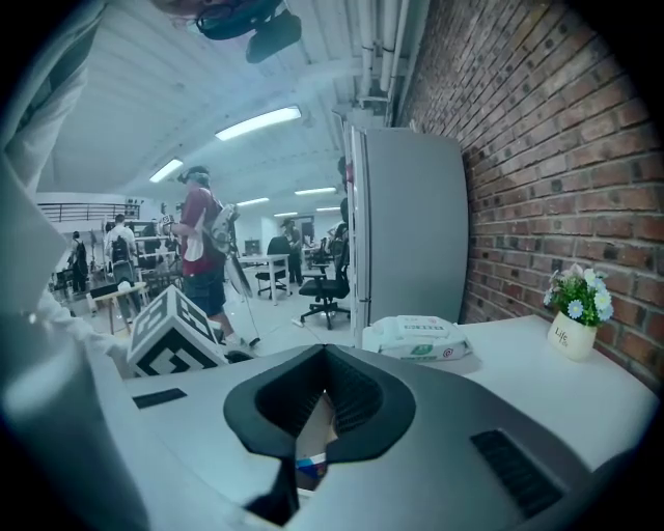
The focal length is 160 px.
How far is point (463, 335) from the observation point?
9.16 inches

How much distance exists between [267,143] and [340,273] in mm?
2553

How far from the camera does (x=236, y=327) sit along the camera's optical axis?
1.657 metres

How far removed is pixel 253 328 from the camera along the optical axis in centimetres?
166.7

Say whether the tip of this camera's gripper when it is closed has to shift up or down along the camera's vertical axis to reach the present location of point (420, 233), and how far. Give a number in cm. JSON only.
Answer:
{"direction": "up", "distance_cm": 19.9}

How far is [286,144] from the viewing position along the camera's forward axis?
2.303 meters

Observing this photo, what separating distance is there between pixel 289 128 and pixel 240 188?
81.25 inches

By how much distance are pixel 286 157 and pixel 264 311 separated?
290.5 centimetres

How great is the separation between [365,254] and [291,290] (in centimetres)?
250.0

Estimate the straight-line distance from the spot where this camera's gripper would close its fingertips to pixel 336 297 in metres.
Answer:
1.658

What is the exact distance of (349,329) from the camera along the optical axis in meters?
1.665

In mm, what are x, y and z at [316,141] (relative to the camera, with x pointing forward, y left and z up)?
(2298, 245, 2174)

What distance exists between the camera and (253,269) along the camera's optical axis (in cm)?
261.5

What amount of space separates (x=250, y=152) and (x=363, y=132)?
2827 mm

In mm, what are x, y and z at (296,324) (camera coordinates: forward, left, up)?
(1790, 417, -692)

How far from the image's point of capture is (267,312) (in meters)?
2.067

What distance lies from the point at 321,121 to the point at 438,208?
2290 millimetres

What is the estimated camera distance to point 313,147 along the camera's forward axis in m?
2.486

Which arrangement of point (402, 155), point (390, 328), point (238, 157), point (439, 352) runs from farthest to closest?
point (238, 157), point (402, 155), point (390, 328), point (439, 352)

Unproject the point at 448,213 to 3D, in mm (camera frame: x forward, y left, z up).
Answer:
(600, -540, 245)

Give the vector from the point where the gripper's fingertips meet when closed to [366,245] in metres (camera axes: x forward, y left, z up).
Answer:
(0.578, -0.166, 0.147)

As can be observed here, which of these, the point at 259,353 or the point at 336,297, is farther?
the point at 336,297

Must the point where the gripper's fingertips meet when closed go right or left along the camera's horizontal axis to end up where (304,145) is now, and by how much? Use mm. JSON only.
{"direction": "left", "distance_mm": 471}

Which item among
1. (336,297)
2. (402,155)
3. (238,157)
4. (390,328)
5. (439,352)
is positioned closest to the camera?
(439,352)

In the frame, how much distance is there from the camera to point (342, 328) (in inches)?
66.78

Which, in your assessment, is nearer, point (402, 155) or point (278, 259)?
point (402, 155)

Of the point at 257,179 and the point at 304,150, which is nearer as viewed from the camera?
the point at 304,150
